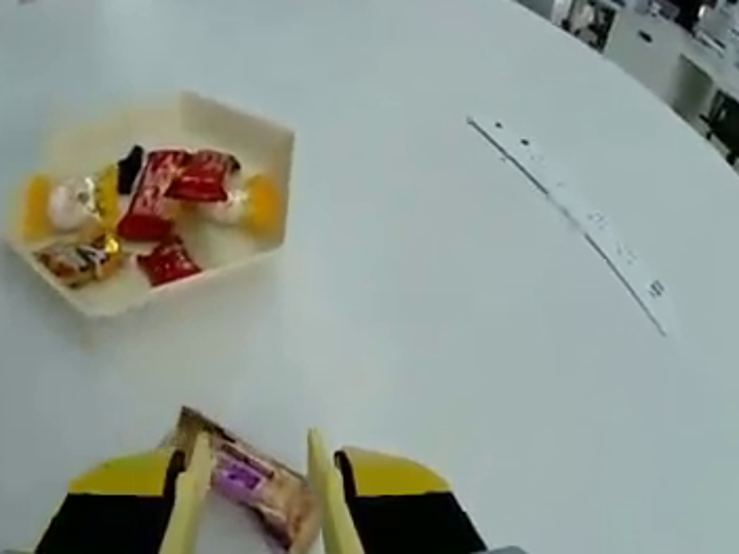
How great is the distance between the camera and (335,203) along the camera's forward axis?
0.324 metres

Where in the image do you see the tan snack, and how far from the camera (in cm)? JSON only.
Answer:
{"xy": [260, 491], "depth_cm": 17.5}

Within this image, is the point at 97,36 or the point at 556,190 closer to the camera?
the point at 556,190

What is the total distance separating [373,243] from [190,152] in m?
0.152

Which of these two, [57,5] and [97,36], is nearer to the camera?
[97,36]

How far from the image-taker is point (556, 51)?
71.4cm

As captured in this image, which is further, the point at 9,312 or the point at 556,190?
the point at 556,190

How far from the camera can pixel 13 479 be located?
154 mm

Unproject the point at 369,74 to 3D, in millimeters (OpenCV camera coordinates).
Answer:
(8, -229, 473)

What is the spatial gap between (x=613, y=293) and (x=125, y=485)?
0.359 m

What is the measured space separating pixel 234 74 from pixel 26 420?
1.285ft

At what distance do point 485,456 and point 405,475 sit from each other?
0.156 metres

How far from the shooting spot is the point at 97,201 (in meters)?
0.254

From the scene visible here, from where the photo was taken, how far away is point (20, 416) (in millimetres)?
175

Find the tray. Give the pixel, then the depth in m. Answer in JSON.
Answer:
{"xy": [249, 144], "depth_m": 0.323}

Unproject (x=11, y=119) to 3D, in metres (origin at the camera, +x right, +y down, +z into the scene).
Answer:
(-0.357, -0.165, 0.325)

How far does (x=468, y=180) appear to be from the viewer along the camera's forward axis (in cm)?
37.7

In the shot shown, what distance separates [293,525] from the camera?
0.171 m

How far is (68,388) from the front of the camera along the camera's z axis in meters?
0.194
